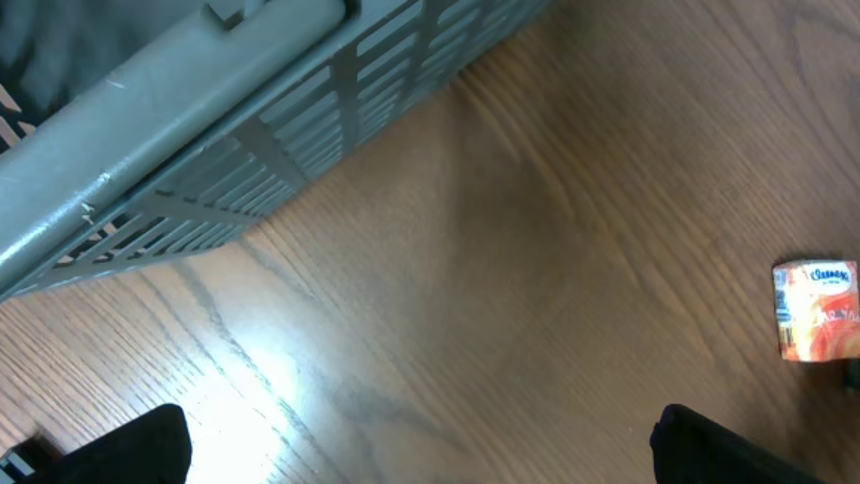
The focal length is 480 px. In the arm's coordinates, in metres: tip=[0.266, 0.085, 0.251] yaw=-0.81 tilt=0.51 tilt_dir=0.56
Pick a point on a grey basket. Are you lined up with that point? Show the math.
Grey basket: pixel (192, 137)
Spot straight below the gripper: (376, 325)
Error right in the picture: about -0.053 m
Error up in the picture: about 0.065 m
Picture right, in the arm's axes = (cos(yaw), sin(yaw)) = (cos(-0.81), sin(-0.81)) = (0.689, -0.724)
Picture up, in the arm's axes = (-sin(yaw), cos(yaw)) = (0.724, 0.689)
Move = error right * picture right + error up * picture up = -0.053 * (0.689, -0.724) + 0.065 * (0.724, 0.689) = (0.011, 0.083) m
New position = tip + move = (0.266, 0.085) + (0.011, 0.083) = (0.277, 0.168) m
Distance to move = sqrt(0.011^2 + 0.083^2) = 0.084 m
Lined up (within 0.02 m)? 0.084 >= 0.02, so no
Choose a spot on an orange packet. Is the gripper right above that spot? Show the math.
Orange packet: pixel (817, 284)
Spot straight below the gripper: (376, 325)
Error right in the picture: about 0.326 m
Error up in the picture: about 0.033 m
Picture right, in the arm's axes = (cos(yaw), sin(yaw)) = (cos(-0.81), sin(-0.81)) = (0.689, -0.724)
Picture up, in the arm's axes = (-sin(yaw), cos(yaw)) = (0.724, 0.689)
Move = error right * picture right + error up * picture up = 0.326 * (0.689, -0.724) + 0.033 * (0.724, 0.689) = (0.249, -0.213) m
New position = tip + move = (0.266, 0.085) + (0.249, -0.213) = (0.515, -0.128) m
Distance to move = sqrt(0.249^2 + (-0.213)^2) = 0.328 m
Lined up (within 0.02 m)? 0.328 >= 0.02, so no
